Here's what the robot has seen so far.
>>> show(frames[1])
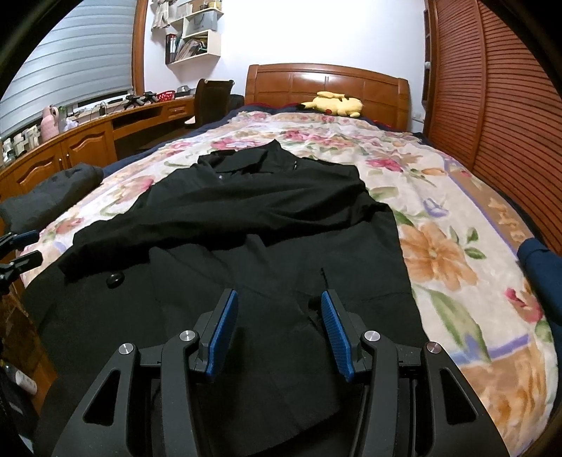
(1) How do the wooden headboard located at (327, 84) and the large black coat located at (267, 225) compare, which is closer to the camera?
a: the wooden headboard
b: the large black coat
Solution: b
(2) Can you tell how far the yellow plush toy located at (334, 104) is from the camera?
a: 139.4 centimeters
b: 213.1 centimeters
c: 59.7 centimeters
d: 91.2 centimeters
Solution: a
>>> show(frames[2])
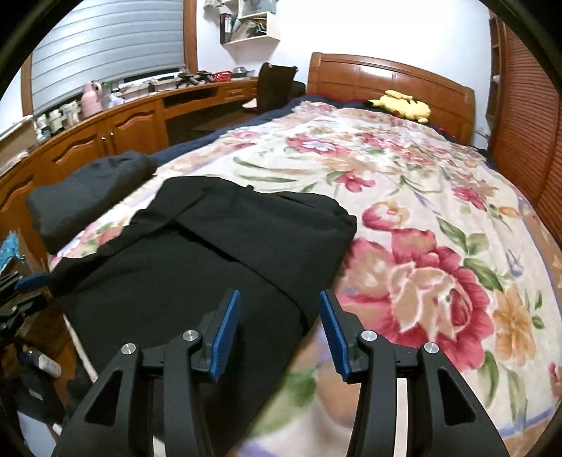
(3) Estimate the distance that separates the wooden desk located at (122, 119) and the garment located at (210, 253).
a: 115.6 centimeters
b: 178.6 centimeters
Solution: a
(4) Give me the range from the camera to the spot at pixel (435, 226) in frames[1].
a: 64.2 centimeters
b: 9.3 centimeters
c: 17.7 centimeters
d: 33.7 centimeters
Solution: d
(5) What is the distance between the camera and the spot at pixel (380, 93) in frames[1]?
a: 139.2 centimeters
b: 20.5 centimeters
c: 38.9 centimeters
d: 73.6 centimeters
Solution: a
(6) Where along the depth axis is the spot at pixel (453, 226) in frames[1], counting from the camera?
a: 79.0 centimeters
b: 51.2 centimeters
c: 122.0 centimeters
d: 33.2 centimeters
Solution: d
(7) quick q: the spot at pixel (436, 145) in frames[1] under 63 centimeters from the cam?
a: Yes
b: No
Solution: b
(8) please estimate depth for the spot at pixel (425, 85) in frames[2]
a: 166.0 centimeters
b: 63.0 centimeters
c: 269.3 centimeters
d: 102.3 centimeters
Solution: d
